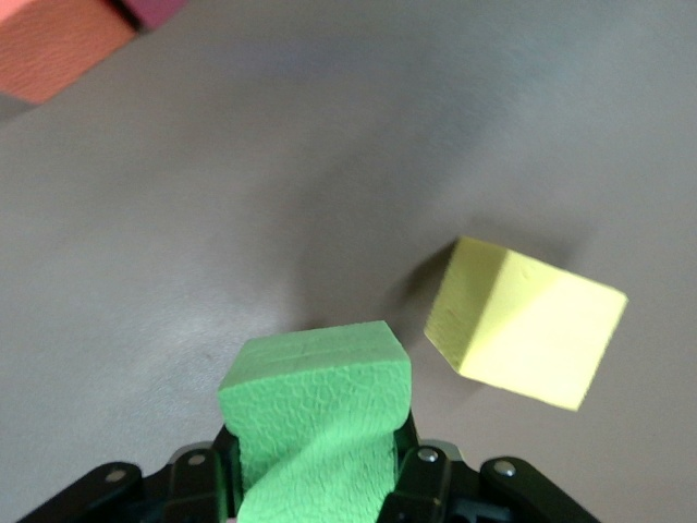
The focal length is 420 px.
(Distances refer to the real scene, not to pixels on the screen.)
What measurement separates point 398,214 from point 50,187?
0.179m

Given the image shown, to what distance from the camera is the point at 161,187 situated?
0.217 metres

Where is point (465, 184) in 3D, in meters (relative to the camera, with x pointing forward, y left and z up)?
(0.233, -0.063, 0.044)

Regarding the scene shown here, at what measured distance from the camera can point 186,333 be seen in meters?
0.230

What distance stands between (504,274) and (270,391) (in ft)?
0.371

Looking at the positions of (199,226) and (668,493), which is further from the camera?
(668,493)

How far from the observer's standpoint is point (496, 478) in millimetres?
103

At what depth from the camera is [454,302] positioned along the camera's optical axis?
216mm

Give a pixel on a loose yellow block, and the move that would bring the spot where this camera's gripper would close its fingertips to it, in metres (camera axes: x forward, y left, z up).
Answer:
[525,323], offset (0.022, -0.088, 0.033)

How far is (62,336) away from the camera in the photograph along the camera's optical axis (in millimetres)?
223

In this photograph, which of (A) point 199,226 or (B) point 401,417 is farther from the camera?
(A) point 199,226

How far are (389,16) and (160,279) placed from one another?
0.182 metres

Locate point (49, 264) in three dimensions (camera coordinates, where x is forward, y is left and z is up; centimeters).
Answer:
(21.7, 15.7, -0.1)

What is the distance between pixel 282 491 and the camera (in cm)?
12.4

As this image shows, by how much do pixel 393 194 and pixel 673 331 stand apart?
7.82 inches

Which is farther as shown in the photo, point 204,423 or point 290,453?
point 204,423

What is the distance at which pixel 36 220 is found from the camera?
21.3cm

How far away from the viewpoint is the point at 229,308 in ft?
0.756
